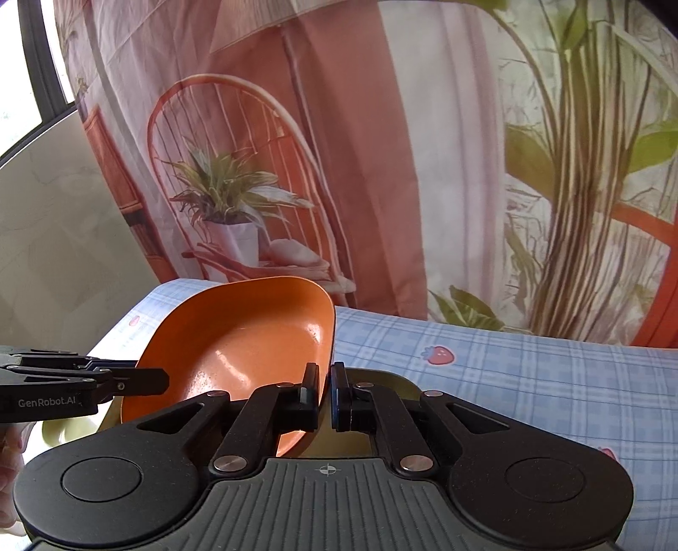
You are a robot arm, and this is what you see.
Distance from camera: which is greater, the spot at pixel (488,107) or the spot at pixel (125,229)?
It's the spot at pixel (125,229).
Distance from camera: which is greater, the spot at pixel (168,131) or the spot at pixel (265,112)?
It's the spot at pixel (168,131).
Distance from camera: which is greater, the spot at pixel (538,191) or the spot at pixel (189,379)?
It's the spot at pixel (538,191).
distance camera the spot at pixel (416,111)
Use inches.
I'd estimate 9.9 inches.
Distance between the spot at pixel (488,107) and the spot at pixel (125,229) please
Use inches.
Approximately 42.8 inches.
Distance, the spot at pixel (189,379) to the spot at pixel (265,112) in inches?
Around 12.3 inches, point to point.
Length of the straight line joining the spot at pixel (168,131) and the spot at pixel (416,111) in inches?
Looks like 16.3 inches.
